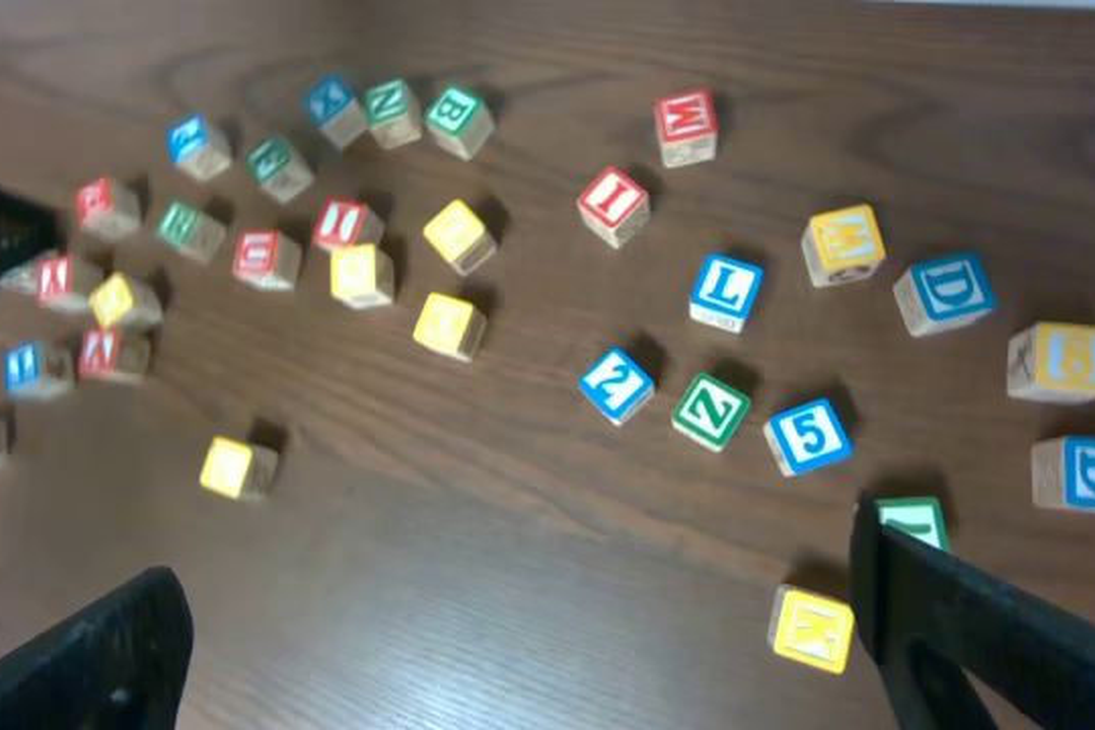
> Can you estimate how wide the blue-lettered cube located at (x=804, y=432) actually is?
Approximately 1.3 inches.
